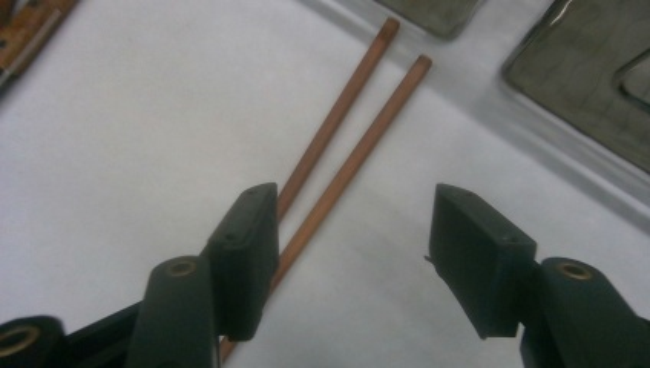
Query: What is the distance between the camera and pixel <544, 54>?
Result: approximately 5.3 in
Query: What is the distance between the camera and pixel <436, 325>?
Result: approximately 5.5 in
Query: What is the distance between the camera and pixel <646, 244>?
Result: approximately 5.7 in
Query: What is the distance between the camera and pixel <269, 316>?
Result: approximately 5.6 in
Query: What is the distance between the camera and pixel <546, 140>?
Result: approximately 6.2 in
